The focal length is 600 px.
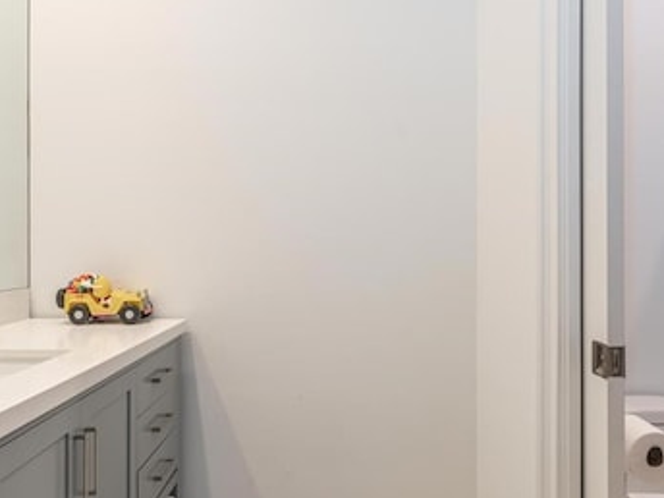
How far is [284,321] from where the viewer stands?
79.2 inches

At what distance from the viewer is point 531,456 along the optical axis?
4.71ft

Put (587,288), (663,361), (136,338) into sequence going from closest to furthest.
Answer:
1. (587,288)
2. (136,338)
3. (663,361)

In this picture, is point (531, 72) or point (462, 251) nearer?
point (531, 72)

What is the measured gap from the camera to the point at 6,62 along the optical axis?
191cm

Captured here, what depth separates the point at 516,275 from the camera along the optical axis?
159 centimetres

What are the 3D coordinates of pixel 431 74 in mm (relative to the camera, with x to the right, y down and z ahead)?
(330, -582, 2019)

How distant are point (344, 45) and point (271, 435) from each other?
1324mm

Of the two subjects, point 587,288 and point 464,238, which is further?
point 464,238

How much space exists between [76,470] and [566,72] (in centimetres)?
128

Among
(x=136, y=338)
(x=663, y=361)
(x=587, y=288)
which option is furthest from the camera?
(x=663, y=361)

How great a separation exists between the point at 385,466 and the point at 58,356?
1113 millimetres

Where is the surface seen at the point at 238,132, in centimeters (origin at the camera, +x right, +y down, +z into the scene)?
(-31, -39, 201)

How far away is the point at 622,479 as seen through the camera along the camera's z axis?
115 centimetres

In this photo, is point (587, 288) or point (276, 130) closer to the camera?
point (587, 288)

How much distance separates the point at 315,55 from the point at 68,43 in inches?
32.8

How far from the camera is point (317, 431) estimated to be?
6.59ft

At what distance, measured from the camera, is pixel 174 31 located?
202cm

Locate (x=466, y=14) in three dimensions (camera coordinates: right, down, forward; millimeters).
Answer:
(446, -782, 2021)

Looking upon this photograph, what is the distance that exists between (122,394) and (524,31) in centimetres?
132

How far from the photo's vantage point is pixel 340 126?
2019 mm

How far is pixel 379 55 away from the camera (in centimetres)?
202

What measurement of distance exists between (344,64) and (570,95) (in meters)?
0.91
